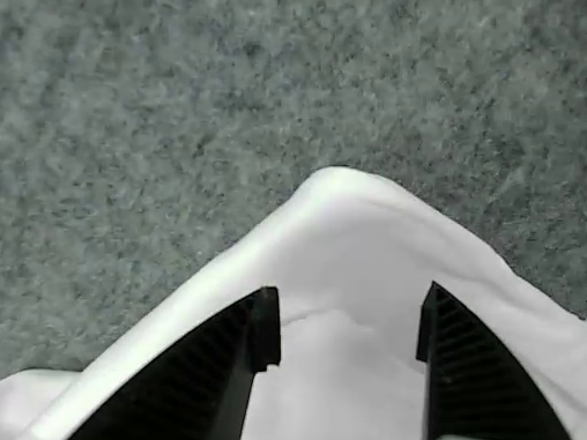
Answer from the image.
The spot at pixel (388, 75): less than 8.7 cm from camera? no
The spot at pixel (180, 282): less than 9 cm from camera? no
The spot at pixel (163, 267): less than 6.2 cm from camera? no
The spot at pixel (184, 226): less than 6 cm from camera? no
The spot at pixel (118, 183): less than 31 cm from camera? yes
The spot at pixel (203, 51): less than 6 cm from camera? no
